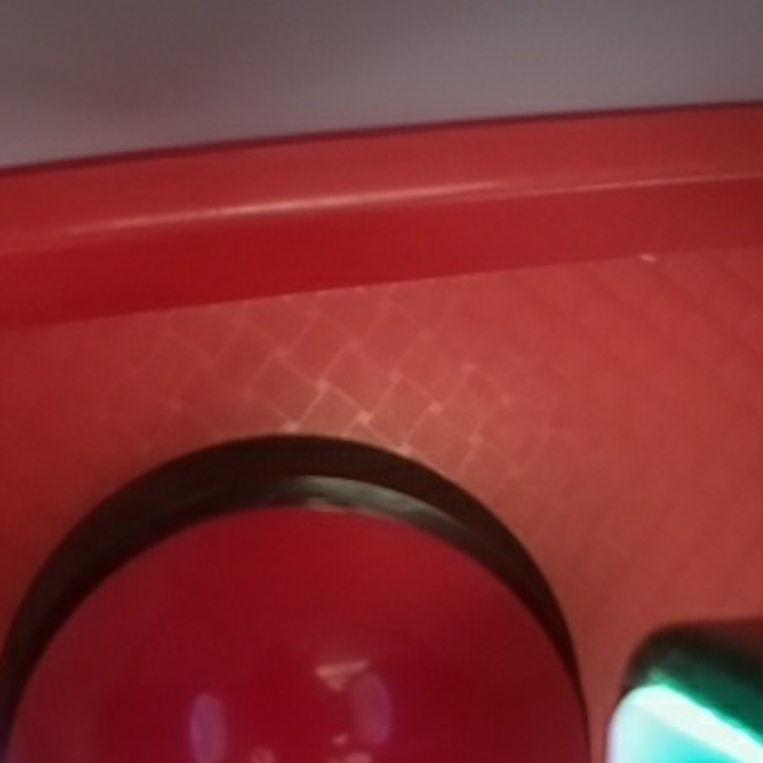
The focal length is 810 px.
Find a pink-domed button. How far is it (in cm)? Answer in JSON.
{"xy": [301, 749], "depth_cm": 9.1}
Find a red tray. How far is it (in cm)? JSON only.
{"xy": [754, 354], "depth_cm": 13.1}
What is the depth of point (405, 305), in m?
0.13
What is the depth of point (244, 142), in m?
0.11
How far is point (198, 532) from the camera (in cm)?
9.2
